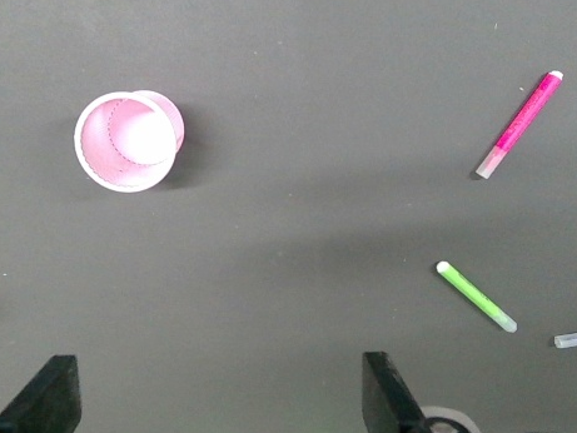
The distance from the gripper fingertips to the pink cup at column 128, row 134 is what? Answer in cm. Digits only. 40
